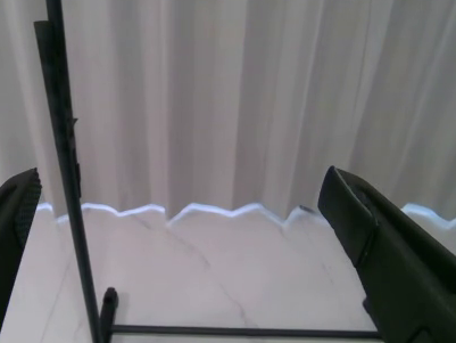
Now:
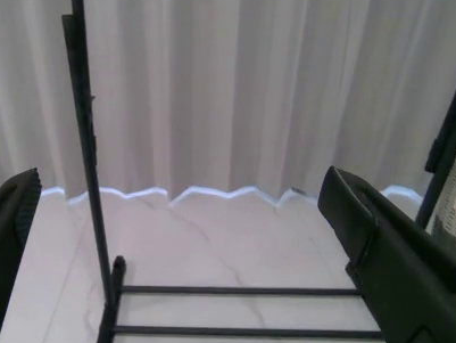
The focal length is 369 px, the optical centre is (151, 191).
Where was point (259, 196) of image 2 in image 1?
[265, 215]
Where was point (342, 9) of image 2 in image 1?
[363, 12]
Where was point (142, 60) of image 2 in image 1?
[138, 67]
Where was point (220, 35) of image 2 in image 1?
[224, 40]
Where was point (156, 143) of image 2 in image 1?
[153, 156]
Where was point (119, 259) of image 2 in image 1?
[111, 291]
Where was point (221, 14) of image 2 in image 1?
[226, 16]
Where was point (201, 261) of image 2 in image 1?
[202, 293]
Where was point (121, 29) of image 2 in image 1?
[114, 31]
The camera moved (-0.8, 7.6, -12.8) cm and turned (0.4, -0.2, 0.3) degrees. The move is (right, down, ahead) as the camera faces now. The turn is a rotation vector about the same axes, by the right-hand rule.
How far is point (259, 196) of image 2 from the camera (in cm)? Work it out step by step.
Same point in image 1: (265, 215)
Lens distortion: small
With the camera's turn undone = (265, 215) rotated by (-0.4, 0.2, -0.3) degrees = (267, 217)
Disparity in y = 217 − 196 = 21 px
Pixels from centre = 217 − 191 = 26 px
Depth = (focal length × move down − pixels from centre × move ahead) ÷ disparity = (369 × 7.6 − 26 × (-12.8)) ÷ 21 = (2804.4 − (-332.8)) ÷ 21 = 3137.2 ÷ 21 = 149.4 cm
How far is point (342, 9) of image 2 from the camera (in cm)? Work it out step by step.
Same point in image 1: (363, 12)
Lens distortion: small
With the camera's turn undone = (363, 12) rotated by (-0.4, 0.2, -0.3) degrees = (363, 14)
Disparity in x = 363 − 342 = 21 px
Pixels from centre = 363 − 151 = 212 px
Depth = (focal length × move right − pixels from centre × move ahead) ÷ disparity = (369 × (-0.8) − 212 × (-12.8)) ÷ 21 = (-295.2 − (-2713.6)) ÷ 21 = 2418.4 ÷ 21 = 115.2 cm
